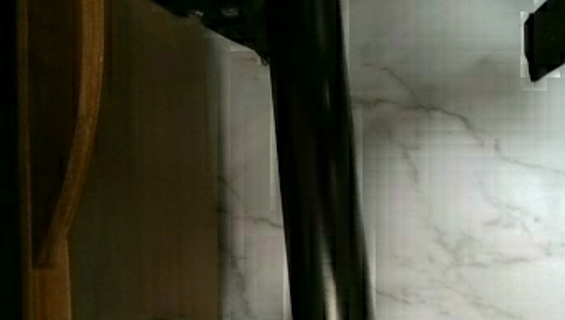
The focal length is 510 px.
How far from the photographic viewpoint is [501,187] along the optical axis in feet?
0.649

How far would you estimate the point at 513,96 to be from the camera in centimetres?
20.1

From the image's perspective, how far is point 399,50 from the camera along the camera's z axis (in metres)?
0.213

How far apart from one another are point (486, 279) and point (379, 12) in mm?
118

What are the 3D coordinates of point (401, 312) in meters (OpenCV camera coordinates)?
(0.047, 0.061, 0.201)

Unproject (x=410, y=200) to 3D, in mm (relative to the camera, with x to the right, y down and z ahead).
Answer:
(52, 16, 205)

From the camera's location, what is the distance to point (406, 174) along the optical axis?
0.206 metres

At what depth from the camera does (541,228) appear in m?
0.193

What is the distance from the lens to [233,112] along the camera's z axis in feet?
0.746

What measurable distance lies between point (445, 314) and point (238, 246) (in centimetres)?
8.9

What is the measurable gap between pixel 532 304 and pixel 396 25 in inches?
4.86

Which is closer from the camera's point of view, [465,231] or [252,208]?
[465,231]

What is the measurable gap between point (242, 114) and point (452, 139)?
9.0 cm

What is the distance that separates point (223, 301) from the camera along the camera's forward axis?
21.8 cm

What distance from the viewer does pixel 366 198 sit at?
0.685 ft

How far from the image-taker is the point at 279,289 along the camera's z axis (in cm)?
21.4

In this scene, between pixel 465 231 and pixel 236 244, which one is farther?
pixel 236 244

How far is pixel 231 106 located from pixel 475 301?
0.129 metres

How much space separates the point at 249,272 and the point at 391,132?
8.4cm

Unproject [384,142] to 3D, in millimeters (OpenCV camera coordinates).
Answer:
(42, -7, 210)
